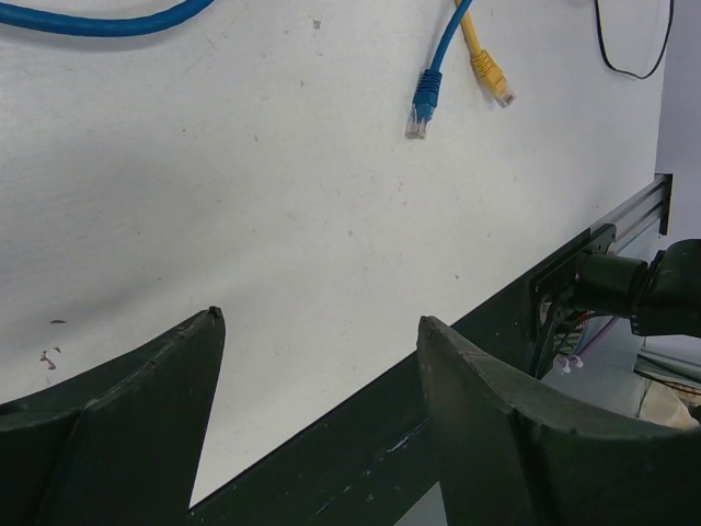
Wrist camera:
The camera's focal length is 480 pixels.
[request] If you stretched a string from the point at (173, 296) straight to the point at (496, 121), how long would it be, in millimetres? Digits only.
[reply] 280
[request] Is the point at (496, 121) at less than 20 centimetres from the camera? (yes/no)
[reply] no
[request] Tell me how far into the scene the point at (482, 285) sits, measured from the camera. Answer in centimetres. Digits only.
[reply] 40.1
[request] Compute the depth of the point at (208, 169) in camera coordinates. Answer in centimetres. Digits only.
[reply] 21.7
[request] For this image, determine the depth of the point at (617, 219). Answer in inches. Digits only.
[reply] 23.3
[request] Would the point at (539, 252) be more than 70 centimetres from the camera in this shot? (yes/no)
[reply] no
